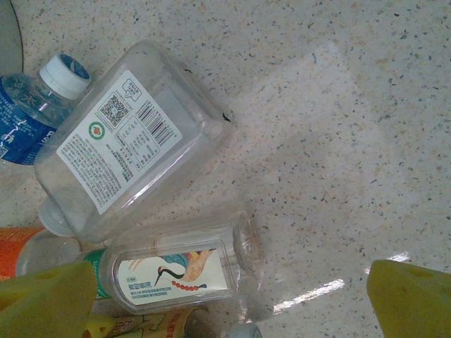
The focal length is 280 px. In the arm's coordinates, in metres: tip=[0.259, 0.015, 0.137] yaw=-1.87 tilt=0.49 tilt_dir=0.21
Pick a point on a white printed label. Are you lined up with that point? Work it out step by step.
White printed label: at (124, 135)
Where the gripper would land: (270, 209)
Offset right in the picture: about -0.092 m
Offset up in the picture: about 0.056 m
Picture right, in the arm's axes = (cos(yaw), sin(yaw)) = (cos(-1.87), sin(-1.87)) = (-0.295, -0.956)
Picture up, in the arm's axes = (-sin(yaw), cos(yaw)) = (0.956, -0.295)
Move = offset right * picture right + offset up * picture up = -0.092 * (-0.295, -0.956) + 0.056 * (0.956, -0.295) = (0.081, 0.071) m
New position = tip + move = (0.259, 0.015) + (0.081, 0.071) = (0.340, 0.086) m
Distance to move = sqrt(0.081^2 + 0.071^2) = 0.108 m
Lined up (within 0.02 m)? 0.108 >= 0.02, so no
